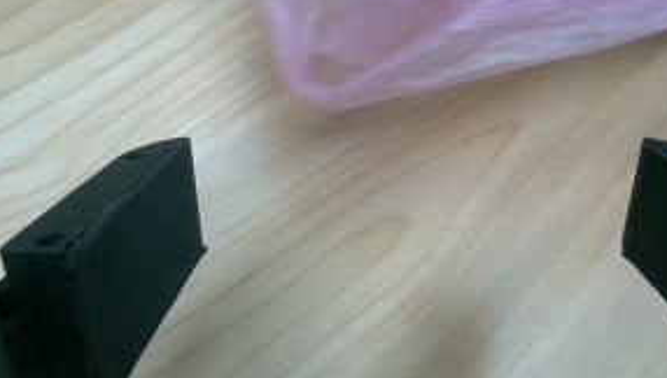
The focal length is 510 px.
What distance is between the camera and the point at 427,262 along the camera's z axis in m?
0.126

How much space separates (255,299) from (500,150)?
0.080 m

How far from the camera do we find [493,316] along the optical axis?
0.123 metres

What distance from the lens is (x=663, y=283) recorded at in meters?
0.084

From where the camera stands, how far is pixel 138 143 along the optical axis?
5.06 inches

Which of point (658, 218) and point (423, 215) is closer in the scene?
point (658, 218)

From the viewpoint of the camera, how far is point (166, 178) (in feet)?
0.279

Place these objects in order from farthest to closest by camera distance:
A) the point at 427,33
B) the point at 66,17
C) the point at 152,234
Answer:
the point at 66,17, the point at 427,33, the point at 152,234

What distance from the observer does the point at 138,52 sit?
140 mm

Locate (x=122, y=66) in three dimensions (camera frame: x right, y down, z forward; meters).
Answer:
(-0.056, -0.033, 0.137)

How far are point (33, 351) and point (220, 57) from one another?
0.313ft

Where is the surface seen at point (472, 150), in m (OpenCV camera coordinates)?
(0.040, -0.011, 0.143)

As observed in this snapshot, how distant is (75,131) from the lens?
12.7cm

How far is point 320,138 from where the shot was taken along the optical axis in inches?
5.39

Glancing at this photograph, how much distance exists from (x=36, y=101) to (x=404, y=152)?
3.71 inches

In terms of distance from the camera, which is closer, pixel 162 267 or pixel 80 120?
pixel 162 267

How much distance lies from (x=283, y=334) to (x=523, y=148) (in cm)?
8.6

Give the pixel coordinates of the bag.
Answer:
(462, 5)
